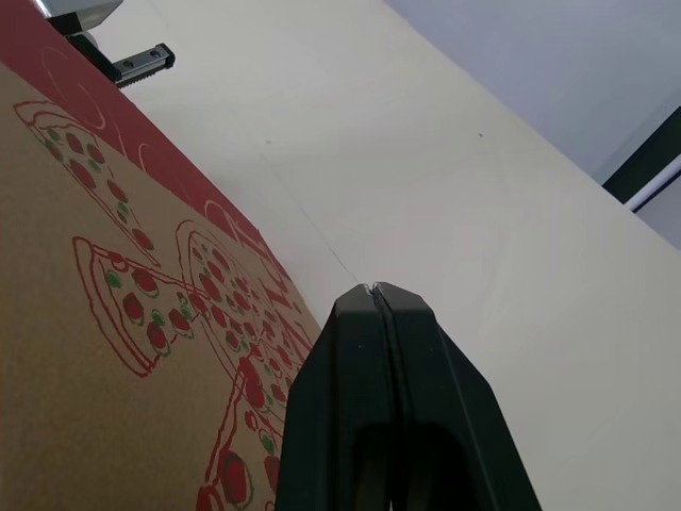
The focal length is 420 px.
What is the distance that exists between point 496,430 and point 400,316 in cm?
2.3

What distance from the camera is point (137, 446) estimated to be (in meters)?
0.08

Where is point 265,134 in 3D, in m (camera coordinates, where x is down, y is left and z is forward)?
(-0.127, 0.080, 0.432)

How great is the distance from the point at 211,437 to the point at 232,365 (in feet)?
0.10

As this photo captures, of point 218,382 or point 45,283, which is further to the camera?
point 218,382

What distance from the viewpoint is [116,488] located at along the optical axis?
7.4 centimetres

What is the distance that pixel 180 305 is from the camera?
123 mm

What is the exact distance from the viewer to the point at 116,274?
105 millimetres

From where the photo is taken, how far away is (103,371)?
84 millimetres

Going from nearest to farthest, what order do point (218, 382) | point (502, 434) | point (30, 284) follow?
point (502, 434), point (30, 284), point (218, 382)

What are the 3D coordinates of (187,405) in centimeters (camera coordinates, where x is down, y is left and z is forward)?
(3.5, 3.7, 9.9)

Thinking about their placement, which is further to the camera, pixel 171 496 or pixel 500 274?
pixel 500 274

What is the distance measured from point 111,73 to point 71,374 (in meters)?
0.22

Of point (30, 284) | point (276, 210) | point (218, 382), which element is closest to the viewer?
point (30, 284)

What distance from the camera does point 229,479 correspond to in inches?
3.85

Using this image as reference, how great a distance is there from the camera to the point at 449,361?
0.222ft

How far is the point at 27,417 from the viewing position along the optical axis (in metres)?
0.07

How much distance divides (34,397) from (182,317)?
2.00 inches

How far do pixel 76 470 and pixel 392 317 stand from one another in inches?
2.34

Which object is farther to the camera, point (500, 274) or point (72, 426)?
point (500, 274)

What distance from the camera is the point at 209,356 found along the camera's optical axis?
0.12m

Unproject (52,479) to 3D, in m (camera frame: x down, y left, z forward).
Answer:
(0.036, 0.047, 0.067)

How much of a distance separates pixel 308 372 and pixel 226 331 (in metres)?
0.08
